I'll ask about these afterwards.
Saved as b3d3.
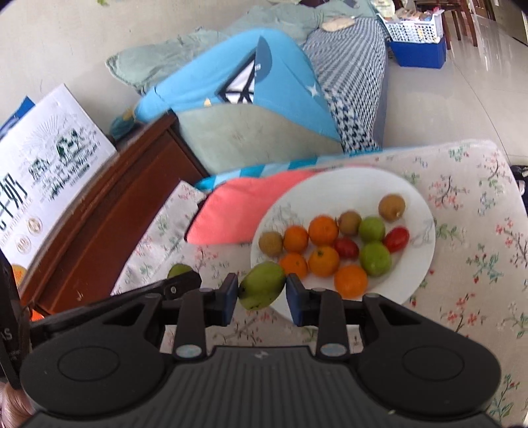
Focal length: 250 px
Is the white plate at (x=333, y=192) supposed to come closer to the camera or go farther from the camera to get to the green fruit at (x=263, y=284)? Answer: closer
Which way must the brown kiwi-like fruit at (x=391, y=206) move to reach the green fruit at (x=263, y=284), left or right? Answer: left
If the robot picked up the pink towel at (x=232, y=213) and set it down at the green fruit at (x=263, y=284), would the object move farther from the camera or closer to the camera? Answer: closer
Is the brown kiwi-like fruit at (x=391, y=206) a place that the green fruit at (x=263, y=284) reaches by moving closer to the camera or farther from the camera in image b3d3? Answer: farther
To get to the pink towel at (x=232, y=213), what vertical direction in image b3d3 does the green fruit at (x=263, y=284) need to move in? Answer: up
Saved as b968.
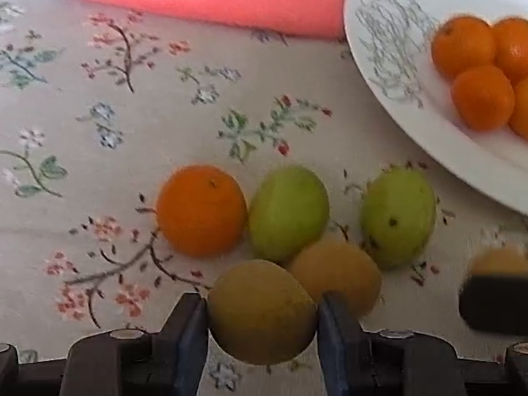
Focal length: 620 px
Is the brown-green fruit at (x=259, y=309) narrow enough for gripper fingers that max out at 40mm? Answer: yes
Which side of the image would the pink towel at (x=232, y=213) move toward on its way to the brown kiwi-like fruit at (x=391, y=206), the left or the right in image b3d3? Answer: right
